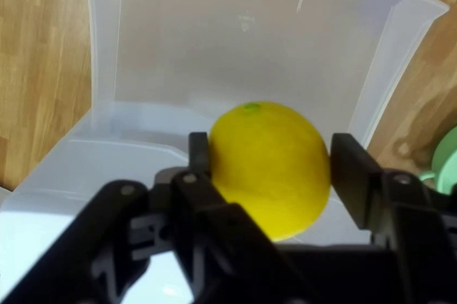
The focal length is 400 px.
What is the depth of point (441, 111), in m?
0.495
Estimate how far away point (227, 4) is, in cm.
34.2
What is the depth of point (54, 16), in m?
0.531
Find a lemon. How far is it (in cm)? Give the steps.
Location: (269, 156)
Endpoints: (219, 119), (323, 208)
Apparent size = sqrt((323 - 219)^2 + (208 - 119)^2) = 137 px
Real size ≈ 5.5 cm
Depth = focal length * real size / apparent size = 400 * 5.5 / 137 = 16.1 cm
